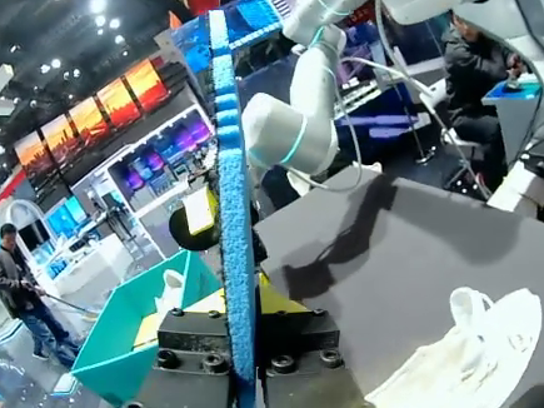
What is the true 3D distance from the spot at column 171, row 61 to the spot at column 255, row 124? 6.22m
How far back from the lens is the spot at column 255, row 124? 0.42m
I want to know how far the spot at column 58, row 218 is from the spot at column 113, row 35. 4.59m
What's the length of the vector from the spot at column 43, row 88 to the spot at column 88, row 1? 2.60m
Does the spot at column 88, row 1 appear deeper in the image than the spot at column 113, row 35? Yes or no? no
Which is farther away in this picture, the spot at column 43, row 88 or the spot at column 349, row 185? the spot at column 43, row 88
